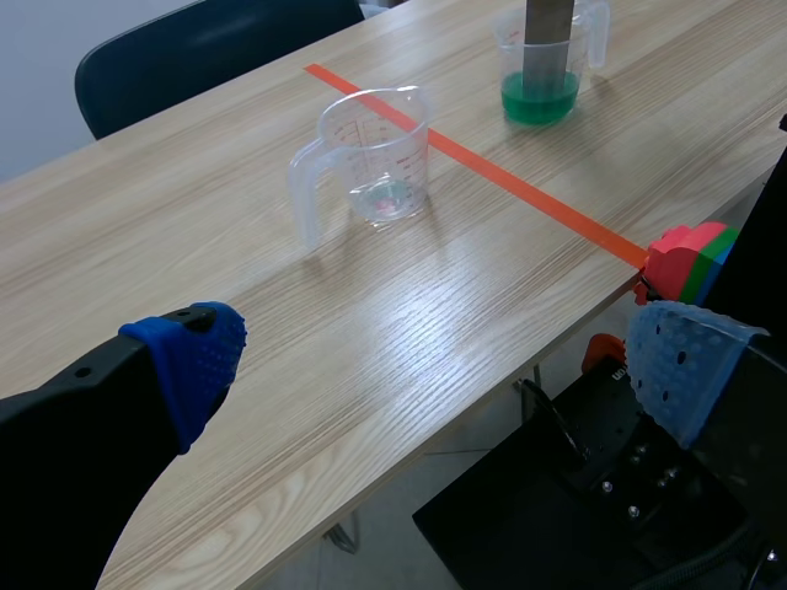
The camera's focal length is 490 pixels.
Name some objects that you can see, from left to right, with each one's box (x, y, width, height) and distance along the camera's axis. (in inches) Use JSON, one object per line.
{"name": "dark green chair", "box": [75, 0, 288, 139], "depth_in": 26.1}
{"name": "clear plastic measuring cup", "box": [288, 86, 142, 165], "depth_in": 15.0}
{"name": "orange tape strip", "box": [305, 64, 343, 205], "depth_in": 15.8}
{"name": "measuring cup with green liquid", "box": [494, 0, 116, 125], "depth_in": 18.0}

